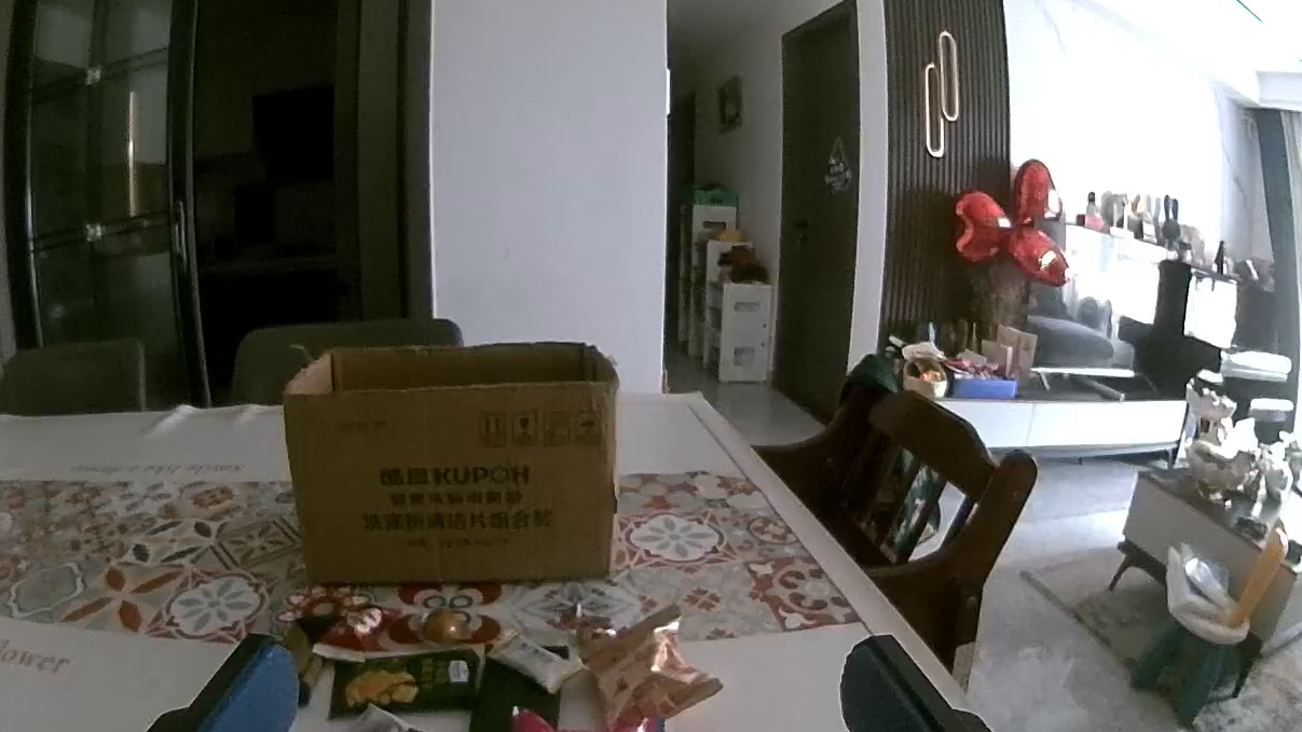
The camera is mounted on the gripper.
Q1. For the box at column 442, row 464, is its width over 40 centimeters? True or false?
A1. False.

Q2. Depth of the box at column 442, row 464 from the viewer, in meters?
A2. 0.445 meters.

